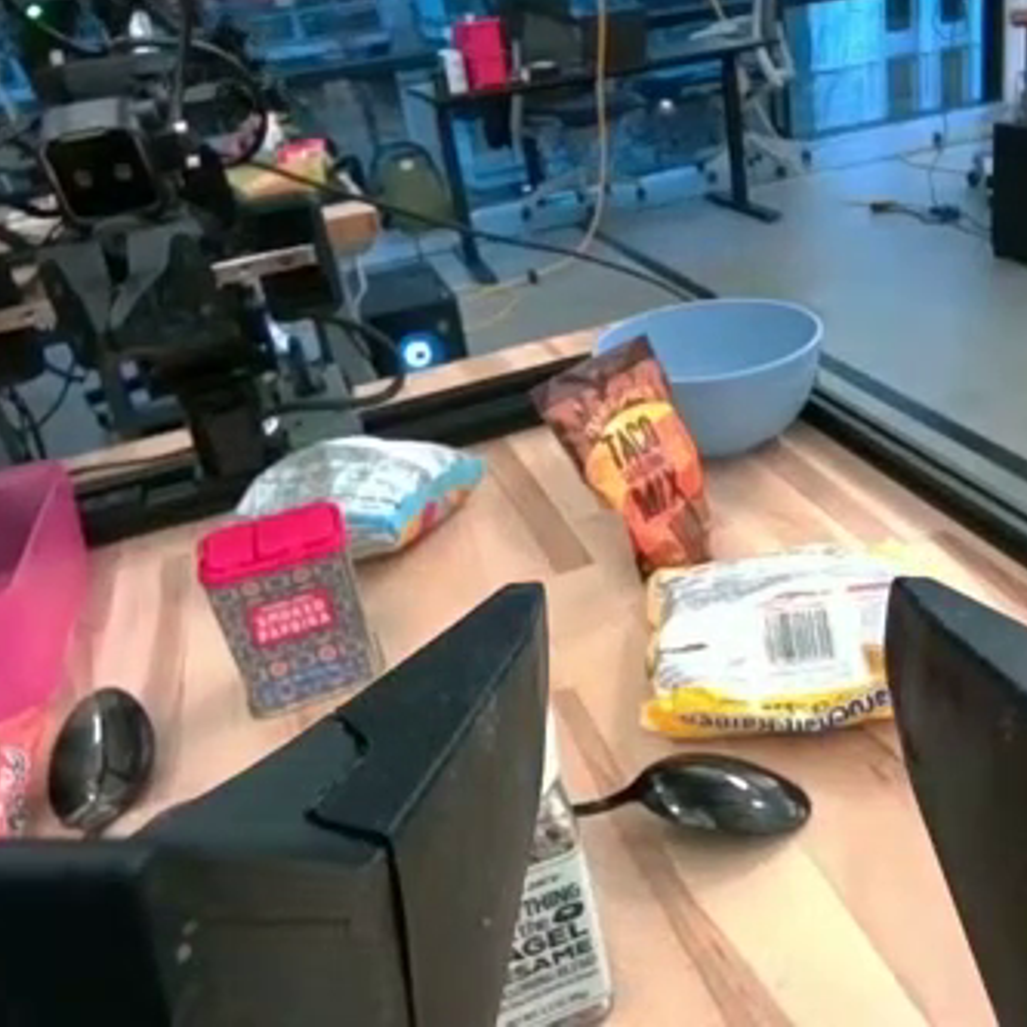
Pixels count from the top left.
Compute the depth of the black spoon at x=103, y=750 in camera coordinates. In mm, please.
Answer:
The depth is 429mm.
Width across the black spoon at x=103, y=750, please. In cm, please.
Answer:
Probably around 4.6cm.
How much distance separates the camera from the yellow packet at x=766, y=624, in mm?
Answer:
The yellow packet at x=766, y=624 sits about 432mm away.
